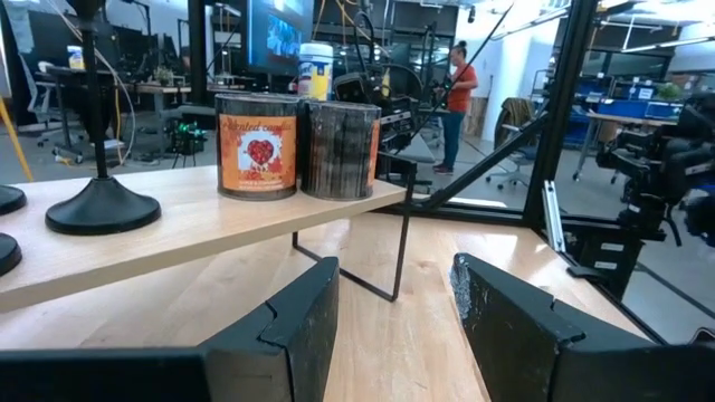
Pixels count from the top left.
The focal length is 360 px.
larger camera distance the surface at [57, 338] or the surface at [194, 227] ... the surface at [57, 338]
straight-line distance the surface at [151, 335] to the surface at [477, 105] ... 5405mm
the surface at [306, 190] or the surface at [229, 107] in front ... the surface at [229, 107]
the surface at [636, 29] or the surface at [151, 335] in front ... the surface at [151, 335]
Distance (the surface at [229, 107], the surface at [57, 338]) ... 279mm
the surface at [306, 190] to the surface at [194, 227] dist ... 124mm
